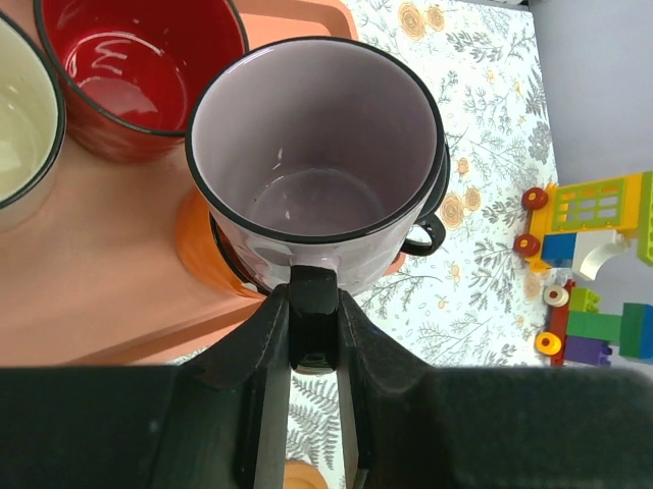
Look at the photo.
[request] Give the depth of the spot at pixel 200,287 relative to the camera.
A. 75.0cm B. 53.2cm C. 26.7cm D. 37.7cm
[reply] C
[request] the depth at the spot at pixel 632,217?
A. 24.6cm B. 41.4cm
[reply] B
[request] Is the spot at pixel 139,333 less than 40cm away from where the picture was taken?
A. No B. Yes
[reply] B
[request] Report the depth value at the spot at pixel 511,143.
A. 12.1cm B. 103.3cm C. 50.5cm D. 24.7cm
[reply] C
[request] What is the depth value of the spot at pixel 53,40?
A. 35.7cm B. 70.2cm C. 18.1cm D. 138.0cm
[reply] C
[request] Say the depth of the spot at pixel 22,112.
A. 14.3cm B. 20.5cm
[reply] B
[request] Does the spot at pixel 68,335 sit beyond the 9.6cm mark from the camera?
A. Yes B. No
[reply] A
